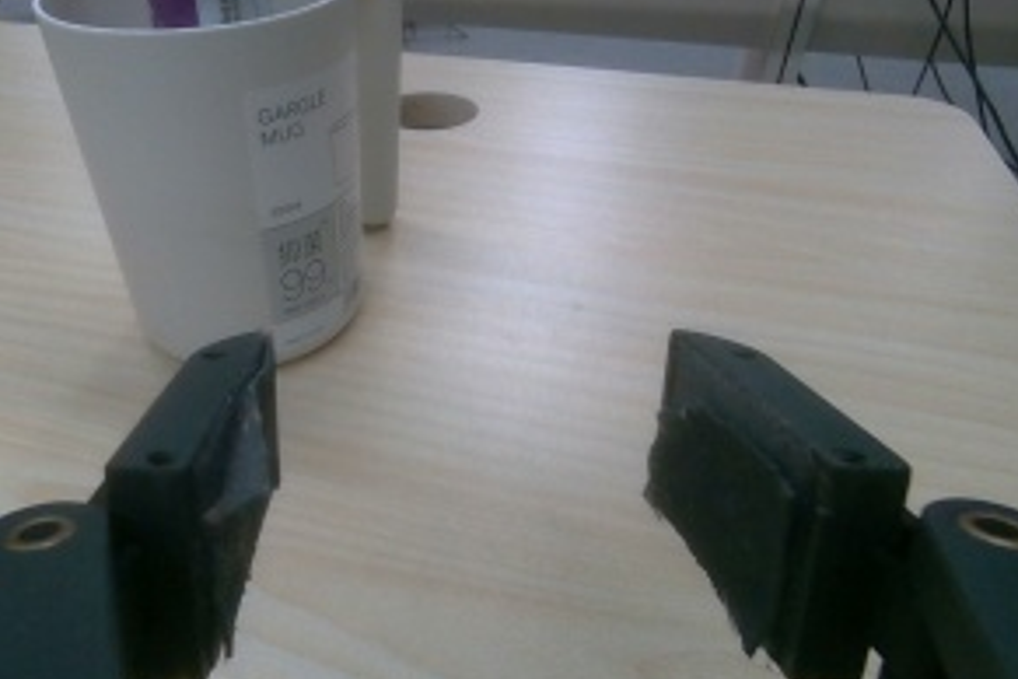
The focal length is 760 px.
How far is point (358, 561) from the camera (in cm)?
16.9
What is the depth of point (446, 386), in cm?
21.4
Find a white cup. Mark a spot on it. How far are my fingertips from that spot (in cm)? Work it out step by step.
Where the fingertips would meet: pixel (462, 381), depth ≈ 11.2 cm
White cup: pixel (208, 106), depth ≈ 16.6 cm
Ahead = object depth - fingertip depth = 16.6 - 11.2 = 5.4 cm
Right of the fingertips ≈ -5.1 cm
Down from the fingertips ≈ -5.7 cm
Straight-line distance = sqrt(ahead^2 + right^2 + down^2) = sqrt(5.4^2 + (-5.1)^2 + (-5.7)^2) = 9.4 cm
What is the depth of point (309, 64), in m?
0.172
